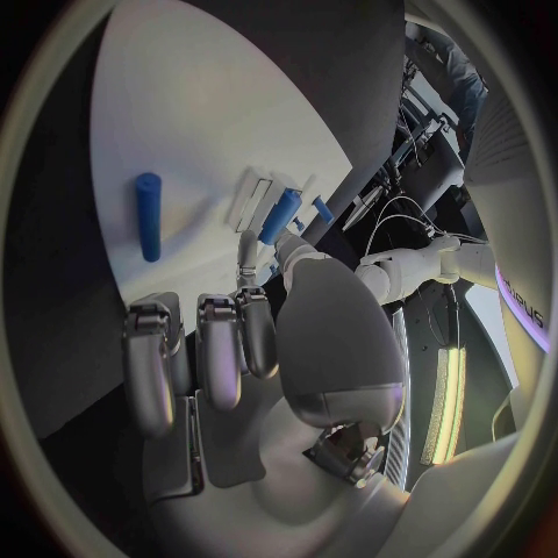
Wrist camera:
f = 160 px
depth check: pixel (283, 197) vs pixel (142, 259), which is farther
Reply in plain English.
Pixel (283, 197) is the farther one.
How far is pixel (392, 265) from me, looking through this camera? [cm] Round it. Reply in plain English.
Somewhere near 33cm.
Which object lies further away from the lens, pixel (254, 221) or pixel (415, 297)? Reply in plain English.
Pixel (415, 297) is the farther one.
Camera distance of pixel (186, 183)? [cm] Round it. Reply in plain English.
It's roughly 9cm from the lens.
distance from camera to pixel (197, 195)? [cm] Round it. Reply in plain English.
Roughly 10cm from the viewpoint.
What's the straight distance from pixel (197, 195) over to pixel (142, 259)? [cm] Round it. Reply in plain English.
Straight line: 6cm.
